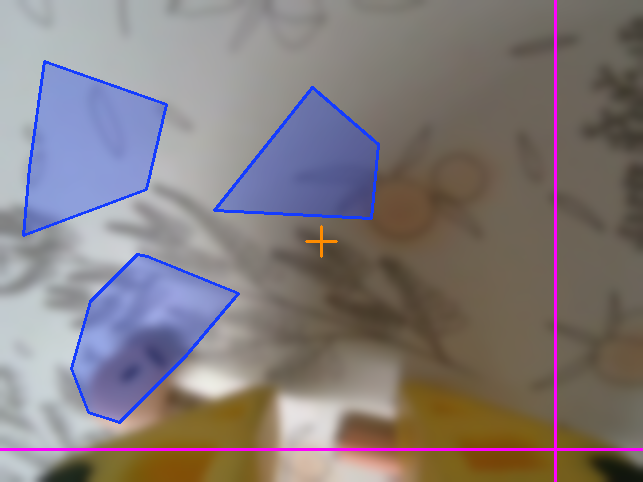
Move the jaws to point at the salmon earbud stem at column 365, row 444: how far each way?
Right 0.006 m and down 0.010 m.
